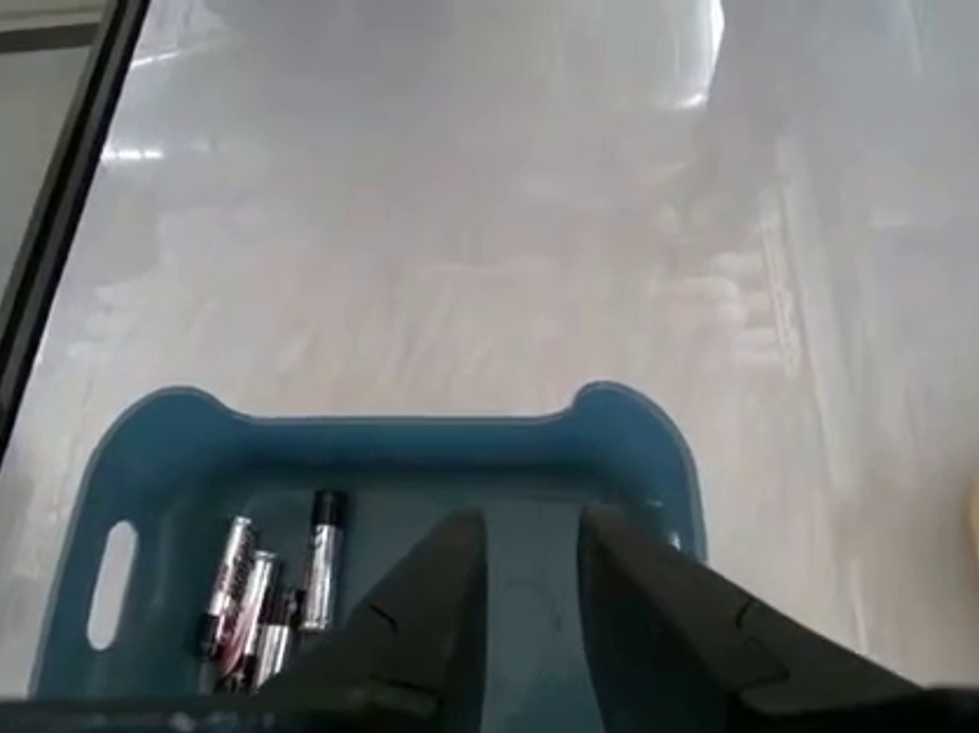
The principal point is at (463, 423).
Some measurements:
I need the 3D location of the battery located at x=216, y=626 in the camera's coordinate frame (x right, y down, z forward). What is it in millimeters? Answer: (-71, 60, 221)
